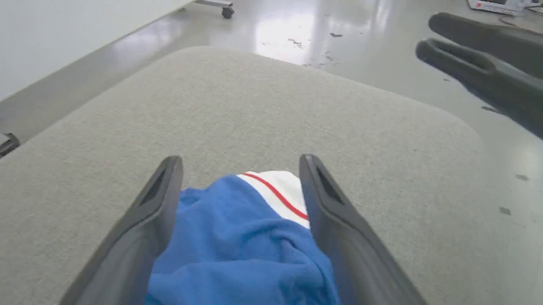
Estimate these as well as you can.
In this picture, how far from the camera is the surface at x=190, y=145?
About 30.9 centimeters from the camera.

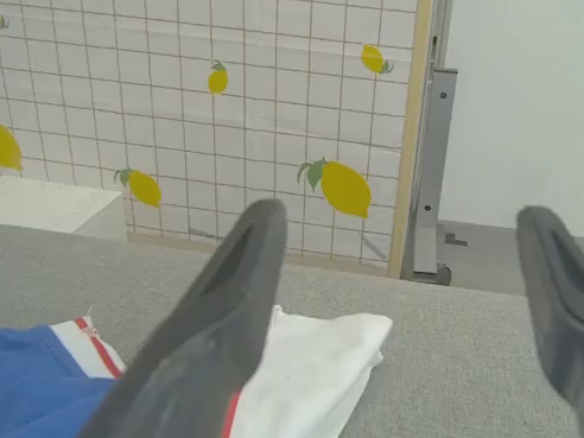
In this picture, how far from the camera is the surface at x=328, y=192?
About 93.9 centimeters from the camera.

